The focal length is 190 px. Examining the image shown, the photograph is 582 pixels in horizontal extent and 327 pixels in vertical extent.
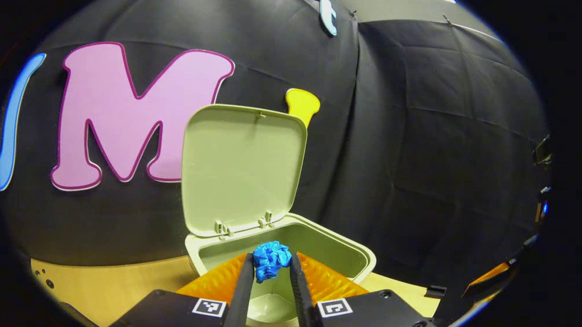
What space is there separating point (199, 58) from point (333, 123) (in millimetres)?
531

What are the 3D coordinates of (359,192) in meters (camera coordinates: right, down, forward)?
(0.322, 0.149, 0.820)

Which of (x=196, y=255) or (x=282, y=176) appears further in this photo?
(x=282, y=176)

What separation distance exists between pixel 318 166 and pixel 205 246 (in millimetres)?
539

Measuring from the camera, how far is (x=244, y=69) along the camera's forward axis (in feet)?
1.170

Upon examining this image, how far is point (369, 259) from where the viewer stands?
205 mm

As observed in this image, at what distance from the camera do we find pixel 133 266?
0.264 m

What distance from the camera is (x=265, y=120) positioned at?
9.80 inches

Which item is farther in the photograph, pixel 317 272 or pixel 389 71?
pixel 389 71

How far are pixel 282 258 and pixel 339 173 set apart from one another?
2.424 feet

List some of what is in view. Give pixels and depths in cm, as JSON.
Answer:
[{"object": "crumpled paper", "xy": [270, 259], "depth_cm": 12.4}, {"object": "bin", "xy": [350, 250], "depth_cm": 23.2}, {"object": "lid", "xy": [242, 166], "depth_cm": 24.2}]

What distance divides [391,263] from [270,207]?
2.534 feet

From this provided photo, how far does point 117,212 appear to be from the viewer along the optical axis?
0.226 metres

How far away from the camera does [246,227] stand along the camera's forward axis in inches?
10.53

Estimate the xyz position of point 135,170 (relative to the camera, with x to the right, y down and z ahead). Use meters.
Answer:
(-0.279, 0.011, 0.251)

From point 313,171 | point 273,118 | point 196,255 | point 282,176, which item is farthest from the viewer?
point 313,171

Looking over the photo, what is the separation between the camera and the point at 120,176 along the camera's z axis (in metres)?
0.228

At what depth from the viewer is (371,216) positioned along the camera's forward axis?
0.815 metres
